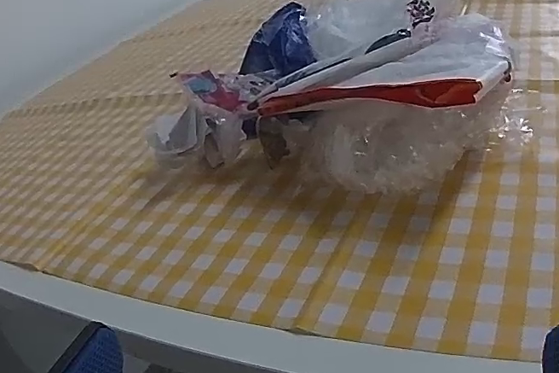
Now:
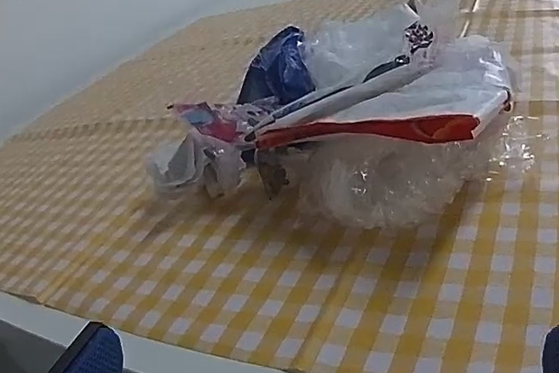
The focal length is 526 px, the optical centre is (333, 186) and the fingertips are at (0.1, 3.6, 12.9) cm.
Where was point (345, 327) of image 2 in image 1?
[347, 288]
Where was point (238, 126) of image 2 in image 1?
[240, 95]
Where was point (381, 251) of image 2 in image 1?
[382, 215]
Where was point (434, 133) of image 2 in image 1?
[437, 97]
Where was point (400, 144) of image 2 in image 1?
[403, 110]
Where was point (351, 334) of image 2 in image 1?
[353, 294]
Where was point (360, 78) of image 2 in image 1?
[362, 49]
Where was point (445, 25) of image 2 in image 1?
[446, 1]
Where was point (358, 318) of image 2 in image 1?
[360, 280]
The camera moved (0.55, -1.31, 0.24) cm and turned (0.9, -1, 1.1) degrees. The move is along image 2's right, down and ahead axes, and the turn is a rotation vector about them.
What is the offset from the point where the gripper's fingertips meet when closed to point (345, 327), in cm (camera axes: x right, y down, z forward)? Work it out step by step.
In image 1: (347, 288)
Lens distortion: small
With the camera's turn undone = (347, 288) rotated by (-0.9, 1, -1.1) degrees = (358, 296)
Parallax in y = 296 - 327 = -31 px
Pixels from centre = 296 - 186 = 110 px
Depth = (focal length * move down - pixels from centre * move ahead) / parallax = (526 * (-1.31) - 110 * 0.24) / (-31) = (-689.06 - 26.4) / (-31) = -715.46 / (-31) = 23.1 cm
Right of the camera = (x - centre x) * depth / focal length = (345 - 333) * 23.1 / 526 = 0.5 cm
Down from the camera = (y - centre y) * depth / focal length = (327 - 186) * 23.1 / 526 = 6.2 cm
Offset = (right, down, depth) - fingertips = (0.5, 6.2, 23.1) - (0.1, 3.6, 12.9) = (0.4, 2.6, 10.2) cm
Between the fingers? no
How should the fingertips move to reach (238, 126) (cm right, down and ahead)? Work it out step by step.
In image 1: (240, 95)
Lens distortion: small
With the camera's turn undone = (240, 95) rotated by (-0.9, 1, -1.1) degrees = (248, 105)
Parallax in y = 105 - 126 = -21 px
Pixels from centre = 105 - 186 = -81 px
Depth = (focal length * move down - pixels from centre * move ahead) / parallax = (526 * (-1.31) - (-81) * 0.24) / (-21) = (-689.06 - (-19.44)) / (-21) = -669.62 / (-21) = 31.9 cm
Right of the camera ≈ -5.9 cm
Down from the camera ≈ -3.7 cm
Offset = (right, down, depth) - fingertips = (-5.9, -3.7, 31.9) - (0.1, 3.6, 12.9) = (-6.0, -7.3, 19.0) cm
Between the fingers? no
